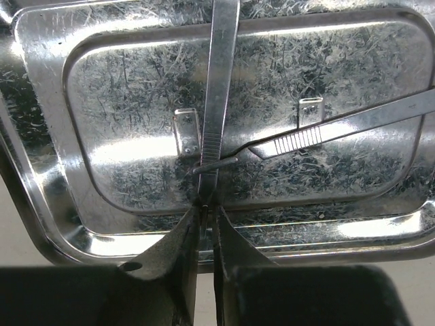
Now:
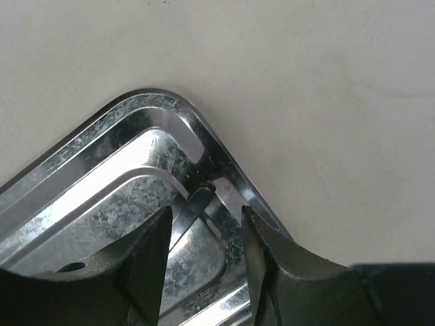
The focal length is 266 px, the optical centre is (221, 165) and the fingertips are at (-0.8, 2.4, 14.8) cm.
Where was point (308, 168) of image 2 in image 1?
out of view
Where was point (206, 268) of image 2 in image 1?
[371, 180]
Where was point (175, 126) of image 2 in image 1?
out of view
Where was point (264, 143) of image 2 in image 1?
out of view
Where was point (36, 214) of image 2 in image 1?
out of view
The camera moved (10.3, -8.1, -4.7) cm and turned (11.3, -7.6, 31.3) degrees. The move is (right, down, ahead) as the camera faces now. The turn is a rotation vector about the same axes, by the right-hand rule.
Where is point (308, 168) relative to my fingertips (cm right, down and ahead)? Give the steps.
Match in image 1: out of view, so can't triangulate
Depth ≈ 16.1 cm
Right of the camera = (x - centre x) * depth / focal length = (308 - 221) * 16.1 / 266 = 5.3 cm
Down from the camera = (y - centre y) * depth / focal length = (168 - 165) * 16.1 / 266 = 0.2 cm
From the fingertips = (right, down, depth) - fingertips = (5.3, 0.2, 16.1) - (-0.8, 2.4, 14.8) = (6.1, -2.2, 1.3) cm
Between the fingers? no
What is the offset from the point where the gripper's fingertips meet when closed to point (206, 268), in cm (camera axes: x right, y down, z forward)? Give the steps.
Match in image 1: (371, 180)
Lens distortion: small
Corrected for the turn = (371, 180) rotated by (-11.3, 7.6, -31.3) degrees = (419, 136)
Shift in x = 419 - 206 = 213 px
Pixels from centre = 419 - 221 = 198 px
Depth = (focal length * move right - pixels from centre * move ahead) / shift = (266 * 10.3 - 198 * (-4.7)) / 213 = (2739.8 - (-930.6)) / 213 = 3670.4 / 213 = 17.2 cm
Right of the camera = (x - centre x) * depth / focal length = (206 - 221) * 17.2 / 266 = -1.0 cm
Down from the camera = (y - centre y) * depth / focal length = (268 - 165) * 17.2 / 266 = 6.7 cm
From the fingertips = (right, down, depth) - fingertips = (-1.0, 6.7, 17.2) - (-0.8, 2.4, 14.8) = (-0.2, 4.3, 2.4) cm
Between the fingers? no
